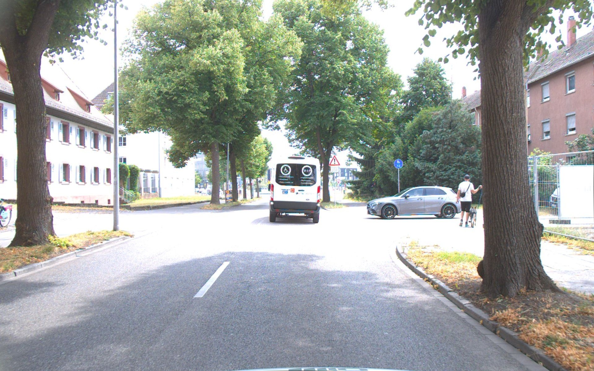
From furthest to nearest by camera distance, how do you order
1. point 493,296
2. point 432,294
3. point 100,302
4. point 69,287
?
point 69,287 > point 432,294 > point 100,302 > point 493,296

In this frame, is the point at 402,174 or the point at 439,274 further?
the point at 402,174

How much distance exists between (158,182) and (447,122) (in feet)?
144

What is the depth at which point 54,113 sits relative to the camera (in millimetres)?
37268

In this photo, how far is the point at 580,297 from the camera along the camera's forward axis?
19.3ft

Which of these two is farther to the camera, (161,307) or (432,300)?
(432,300)

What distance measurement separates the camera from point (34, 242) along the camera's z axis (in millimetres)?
10165

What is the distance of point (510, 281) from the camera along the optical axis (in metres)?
6.07

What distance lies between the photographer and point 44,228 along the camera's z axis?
35.0 ft

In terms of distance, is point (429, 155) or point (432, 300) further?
point (429, 155)

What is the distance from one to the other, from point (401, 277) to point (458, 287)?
1.31 m

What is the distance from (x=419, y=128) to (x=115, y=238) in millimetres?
28568

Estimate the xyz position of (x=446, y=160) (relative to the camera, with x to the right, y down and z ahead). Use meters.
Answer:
(9.84, -1.44, 33.95)

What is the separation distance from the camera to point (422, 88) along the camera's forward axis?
44915 millimetres

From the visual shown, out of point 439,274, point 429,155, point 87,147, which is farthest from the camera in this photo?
point 87,147

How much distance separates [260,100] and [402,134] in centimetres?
1237

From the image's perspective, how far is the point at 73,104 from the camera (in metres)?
43.6

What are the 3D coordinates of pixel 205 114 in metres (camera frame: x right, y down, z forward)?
(-6.62, -4.47, 34.29)

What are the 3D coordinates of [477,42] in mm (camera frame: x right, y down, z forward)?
(2404, -1826, 6832)

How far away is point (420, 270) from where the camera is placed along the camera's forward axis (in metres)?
8.88

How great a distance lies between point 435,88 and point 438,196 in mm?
24075

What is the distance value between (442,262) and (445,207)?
47.9ft

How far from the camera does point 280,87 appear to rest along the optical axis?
123ft
